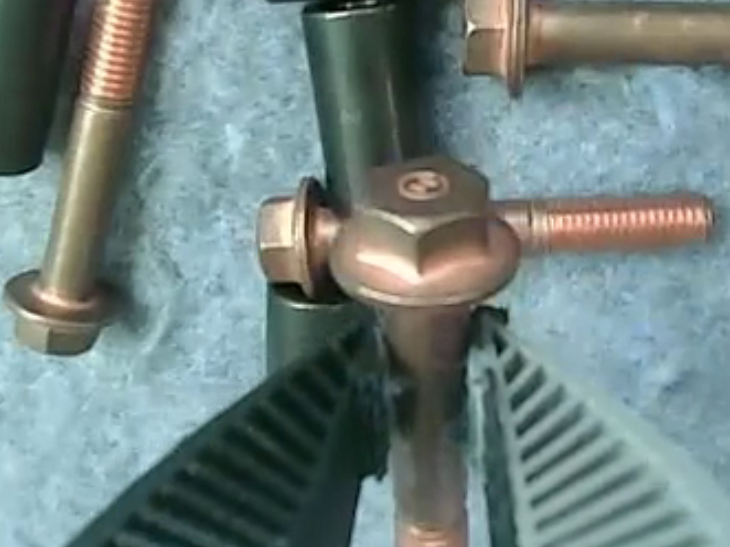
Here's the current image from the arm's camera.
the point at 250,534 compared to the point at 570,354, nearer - The point at 250,534.
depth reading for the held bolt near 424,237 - 11 cm.
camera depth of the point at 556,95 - 16 cm.
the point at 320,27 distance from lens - 15 cm.
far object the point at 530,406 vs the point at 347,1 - The point at 347,1.
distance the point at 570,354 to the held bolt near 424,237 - 8 cm.
